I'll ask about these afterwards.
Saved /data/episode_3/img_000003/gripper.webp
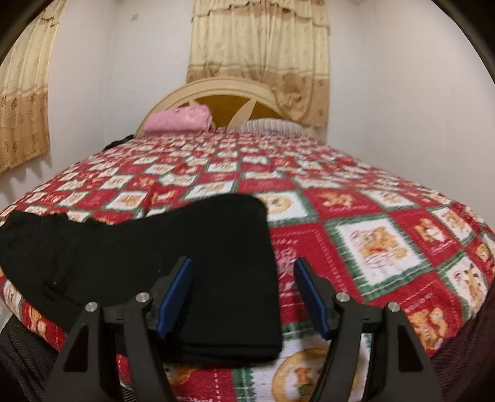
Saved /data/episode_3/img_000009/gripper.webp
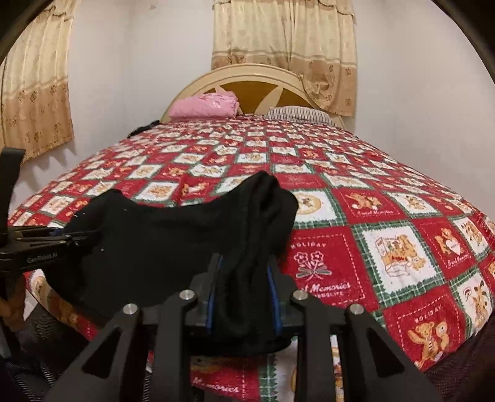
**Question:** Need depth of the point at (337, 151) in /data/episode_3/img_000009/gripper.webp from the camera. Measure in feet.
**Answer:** Around 2 feet.

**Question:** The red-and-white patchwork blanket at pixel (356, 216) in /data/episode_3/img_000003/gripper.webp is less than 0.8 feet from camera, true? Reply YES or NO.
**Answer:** YES.

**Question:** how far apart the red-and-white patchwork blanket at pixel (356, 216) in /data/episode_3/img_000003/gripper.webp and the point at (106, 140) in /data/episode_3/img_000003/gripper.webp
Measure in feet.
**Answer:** Around 8 feet.

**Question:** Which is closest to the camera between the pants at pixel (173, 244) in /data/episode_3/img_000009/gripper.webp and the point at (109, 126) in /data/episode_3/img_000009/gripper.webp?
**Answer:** The pants at pixel (173, 244) in /data/episode_3/img_000009/gripper.webp.

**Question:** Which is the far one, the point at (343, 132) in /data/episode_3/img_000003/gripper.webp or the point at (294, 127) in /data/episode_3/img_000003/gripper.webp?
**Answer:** The point at (343, 132) in /data/episode_3/img_000003/gripper.webp.

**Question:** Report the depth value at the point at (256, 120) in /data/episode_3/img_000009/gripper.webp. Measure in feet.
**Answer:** Around 4 feet.

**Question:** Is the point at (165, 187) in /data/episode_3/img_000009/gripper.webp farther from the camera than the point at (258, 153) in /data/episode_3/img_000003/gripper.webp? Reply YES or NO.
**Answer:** NO.

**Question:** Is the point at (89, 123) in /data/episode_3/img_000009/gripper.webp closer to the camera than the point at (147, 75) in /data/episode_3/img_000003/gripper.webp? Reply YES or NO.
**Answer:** YES.

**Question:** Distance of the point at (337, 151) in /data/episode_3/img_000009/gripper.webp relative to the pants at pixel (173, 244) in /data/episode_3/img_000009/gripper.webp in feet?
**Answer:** Around 2 feet.

